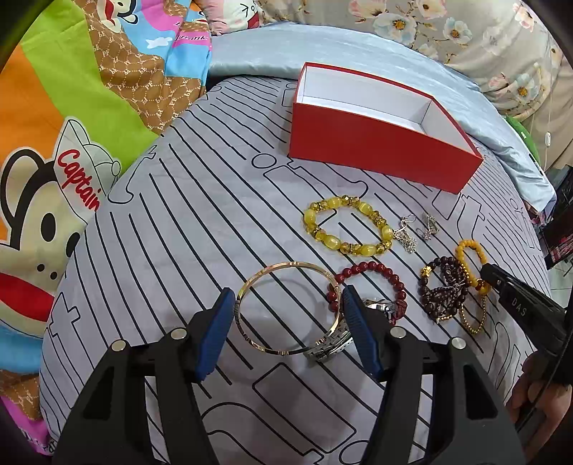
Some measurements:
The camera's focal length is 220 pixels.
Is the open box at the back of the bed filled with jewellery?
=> No jewellery is visible in the box; the pieces are lying on the fabric in front of it.
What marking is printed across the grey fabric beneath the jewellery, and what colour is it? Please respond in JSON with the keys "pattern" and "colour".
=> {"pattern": "lines", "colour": "black"}
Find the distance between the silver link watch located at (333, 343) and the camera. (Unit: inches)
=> 5.1 in
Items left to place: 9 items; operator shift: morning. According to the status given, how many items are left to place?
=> There are 9 items left to place.
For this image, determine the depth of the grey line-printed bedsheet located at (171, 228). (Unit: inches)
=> 6.8 in
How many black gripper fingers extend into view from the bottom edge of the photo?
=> Two gripper fingers.
